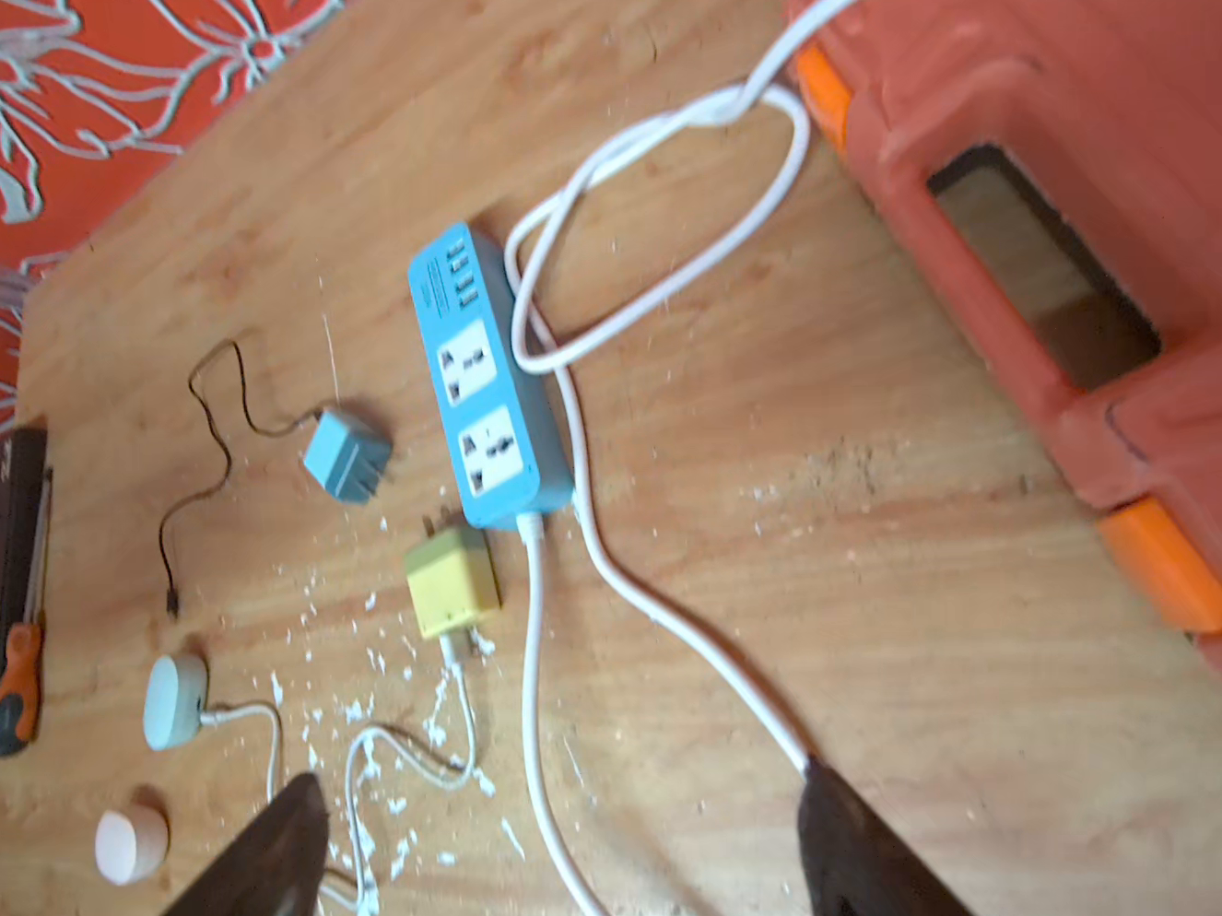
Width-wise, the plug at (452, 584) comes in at 5.0 centimetres.
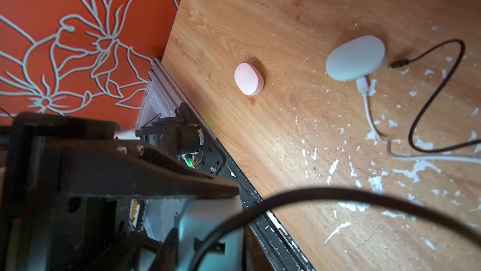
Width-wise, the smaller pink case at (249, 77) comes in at 4.5 centimetres.
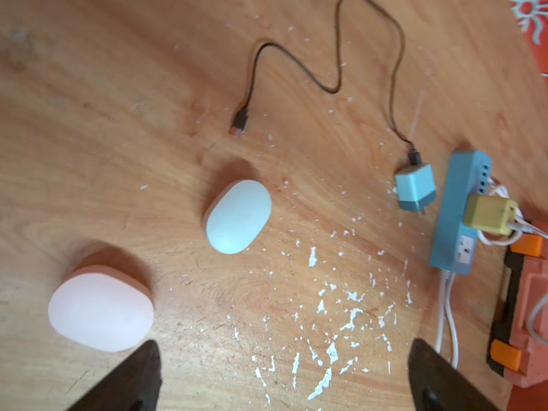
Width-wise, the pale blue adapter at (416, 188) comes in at 4.5 centimetres.
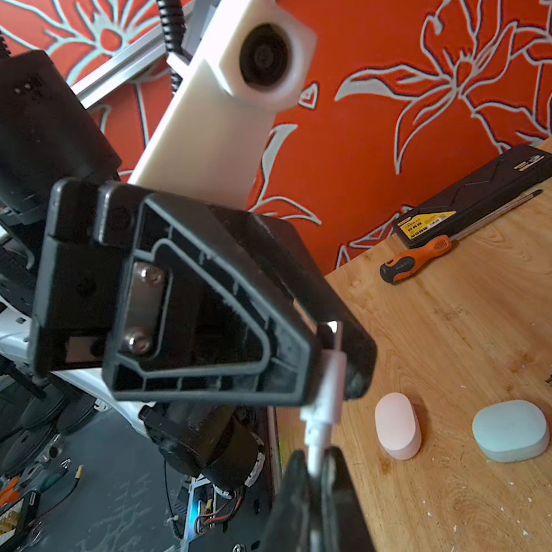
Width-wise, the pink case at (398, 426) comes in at 4.2 centimetres.
